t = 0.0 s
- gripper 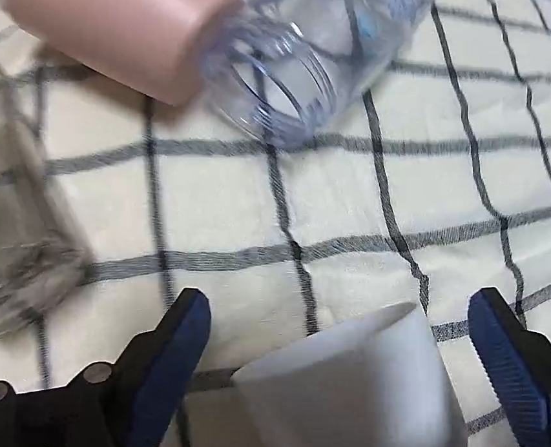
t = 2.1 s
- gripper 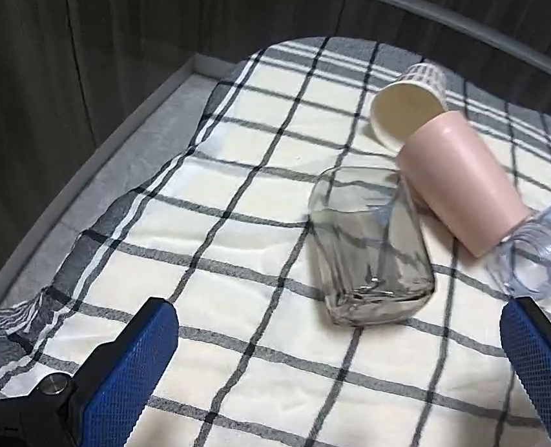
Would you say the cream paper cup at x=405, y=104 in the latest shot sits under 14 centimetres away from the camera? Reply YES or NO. NO
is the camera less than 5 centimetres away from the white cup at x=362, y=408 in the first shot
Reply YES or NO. NO
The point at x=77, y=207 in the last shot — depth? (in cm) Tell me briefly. About 83.4 centimetres.
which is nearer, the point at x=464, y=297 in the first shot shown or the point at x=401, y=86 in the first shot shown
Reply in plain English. Should be the point at x=464, y=297 in the first shot shown.
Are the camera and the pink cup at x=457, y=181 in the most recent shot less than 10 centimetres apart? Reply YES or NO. NO
